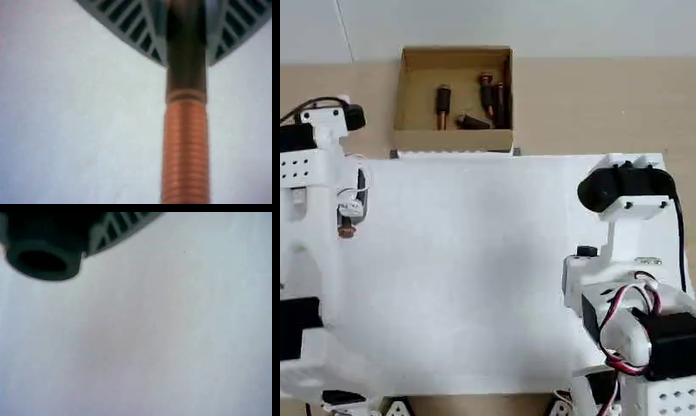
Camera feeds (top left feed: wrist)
> Depth to the surface at <270, 64>, please. Tell me briefly.
Approximately 18cm.
> What's the z-distance of the surface at <271, 86> from the camera? Tell me briefly.
Estimated at 19cm.
